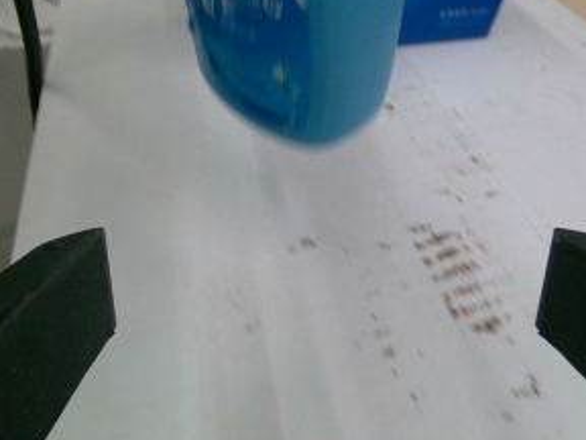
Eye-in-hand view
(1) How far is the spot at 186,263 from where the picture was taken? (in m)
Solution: 0.242 m
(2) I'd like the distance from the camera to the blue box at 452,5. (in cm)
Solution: 37.5 cm
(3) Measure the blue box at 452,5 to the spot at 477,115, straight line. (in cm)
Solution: 11.0 cm
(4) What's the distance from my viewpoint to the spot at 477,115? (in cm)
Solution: 33.5 cm
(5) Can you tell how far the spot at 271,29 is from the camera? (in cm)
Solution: 10.6 cm
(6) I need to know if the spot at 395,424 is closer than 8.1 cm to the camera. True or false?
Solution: False
